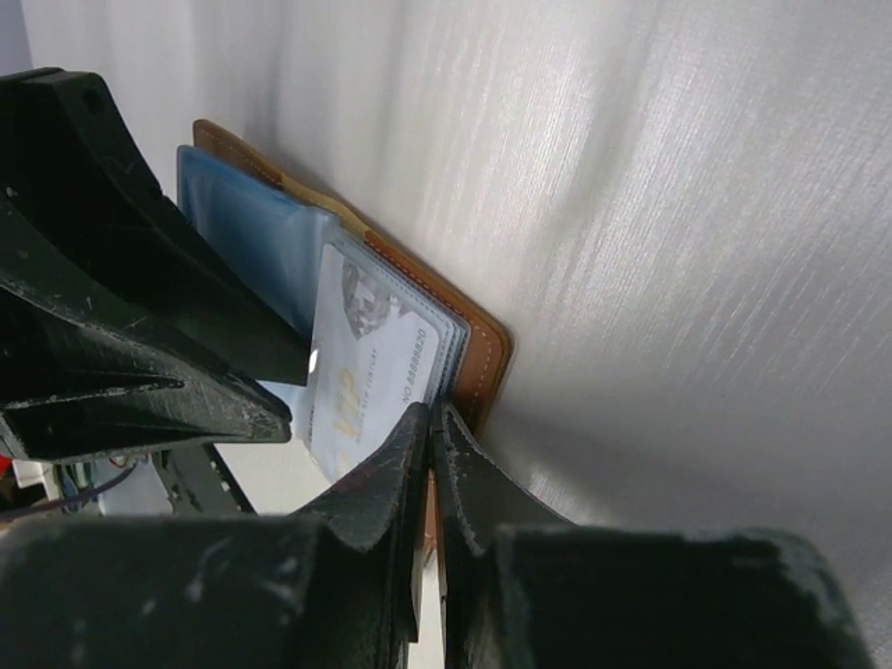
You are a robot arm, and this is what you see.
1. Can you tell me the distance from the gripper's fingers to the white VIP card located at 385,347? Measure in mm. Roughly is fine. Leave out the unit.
23
